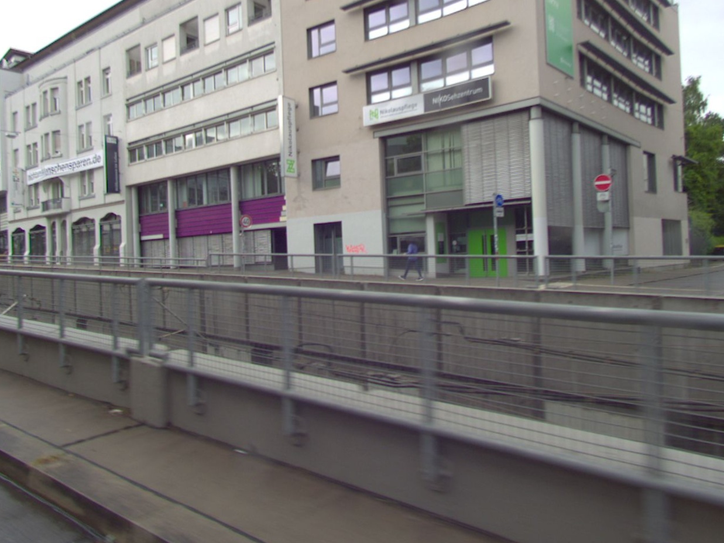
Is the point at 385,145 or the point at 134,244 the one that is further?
the point at 134,244

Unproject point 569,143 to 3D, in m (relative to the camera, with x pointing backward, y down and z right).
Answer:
(-26.08, -5.47, 9.02)

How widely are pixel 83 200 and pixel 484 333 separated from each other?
134 ft

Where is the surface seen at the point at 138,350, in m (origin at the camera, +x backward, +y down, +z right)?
(-19.12, 2.59, -7.47)

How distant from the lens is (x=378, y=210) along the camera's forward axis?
27498mm

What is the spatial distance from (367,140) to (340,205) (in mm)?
3346

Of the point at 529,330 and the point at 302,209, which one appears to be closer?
the point at 529,330

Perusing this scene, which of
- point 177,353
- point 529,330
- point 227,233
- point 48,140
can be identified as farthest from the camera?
point 48,140

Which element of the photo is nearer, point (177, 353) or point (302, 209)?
point (177, 353)

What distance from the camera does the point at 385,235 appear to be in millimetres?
27624

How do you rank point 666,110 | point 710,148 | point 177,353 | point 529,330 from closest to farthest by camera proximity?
point 529,330 < point 177,353 < point 666,110 < point 710,148

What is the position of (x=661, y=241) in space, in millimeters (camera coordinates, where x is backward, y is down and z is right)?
(-36154, -1753, 17732)

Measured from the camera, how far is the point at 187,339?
57.8 feet

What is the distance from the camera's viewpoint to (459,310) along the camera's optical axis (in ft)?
38.9

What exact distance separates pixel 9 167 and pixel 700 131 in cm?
6584

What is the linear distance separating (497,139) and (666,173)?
1894 cm

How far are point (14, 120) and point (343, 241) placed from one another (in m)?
40.7

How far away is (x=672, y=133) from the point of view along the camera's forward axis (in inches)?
1533

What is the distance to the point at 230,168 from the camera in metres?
33.7

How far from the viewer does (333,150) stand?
94.6 feet

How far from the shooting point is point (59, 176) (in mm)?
44584

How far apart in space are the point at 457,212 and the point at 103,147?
26887mm

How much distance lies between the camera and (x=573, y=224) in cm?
2613
